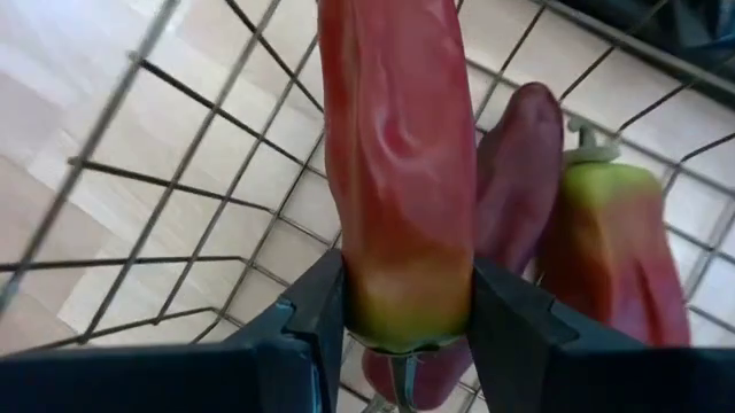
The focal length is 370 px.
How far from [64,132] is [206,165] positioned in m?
0.074

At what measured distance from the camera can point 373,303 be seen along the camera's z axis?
0.090 meters

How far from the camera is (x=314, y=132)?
0.172m

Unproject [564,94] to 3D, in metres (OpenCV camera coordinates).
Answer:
(0.088, -0.049, 0.164)

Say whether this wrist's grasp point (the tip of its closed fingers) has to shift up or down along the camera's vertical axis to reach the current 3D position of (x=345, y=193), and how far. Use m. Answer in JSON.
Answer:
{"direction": "up", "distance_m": 0.022}

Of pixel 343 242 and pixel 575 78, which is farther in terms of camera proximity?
pixel 575 78

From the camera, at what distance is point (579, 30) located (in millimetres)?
167

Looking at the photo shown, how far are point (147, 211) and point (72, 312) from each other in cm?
5.9

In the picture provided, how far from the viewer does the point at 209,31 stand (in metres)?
0.178

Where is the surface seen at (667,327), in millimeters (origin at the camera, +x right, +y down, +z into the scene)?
(105, 42, 127)

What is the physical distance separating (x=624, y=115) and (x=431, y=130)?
0.124 meters

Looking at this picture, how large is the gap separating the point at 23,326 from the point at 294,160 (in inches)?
5.97

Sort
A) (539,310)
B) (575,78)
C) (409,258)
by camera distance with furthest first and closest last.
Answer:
(575,78), (409,258), (539,310)

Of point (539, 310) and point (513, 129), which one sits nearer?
point (539, 310)

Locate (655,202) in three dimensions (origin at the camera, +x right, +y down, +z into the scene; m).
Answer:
(0.107, -0.001, 0.136)

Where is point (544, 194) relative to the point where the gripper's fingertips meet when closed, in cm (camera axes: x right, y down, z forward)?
(5.3, -2.2, 2.4)

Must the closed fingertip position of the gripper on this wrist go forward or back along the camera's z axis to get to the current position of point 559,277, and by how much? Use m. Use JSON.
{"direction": "forward", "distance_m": 0.033}

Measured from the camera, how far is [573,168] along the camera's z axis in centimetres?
13.9

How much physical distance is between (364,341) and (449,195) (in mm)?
43

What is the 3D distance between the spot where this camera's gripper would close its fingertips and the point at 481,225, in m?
0.039

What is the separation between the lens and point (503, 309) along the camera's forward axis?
7.3cm

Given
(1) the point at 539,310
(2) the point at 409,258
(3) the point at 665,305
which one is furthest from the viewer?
(3) the point at 665,305

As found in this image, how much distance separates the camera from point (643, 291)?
129mm

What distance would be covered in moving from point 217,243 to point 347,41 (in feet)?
0.381

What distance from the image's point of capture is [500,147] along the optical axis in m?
0.136

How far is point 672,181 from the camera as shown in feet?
0.529

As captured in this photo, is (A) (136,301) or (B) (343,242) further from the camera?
(A) (136,301)
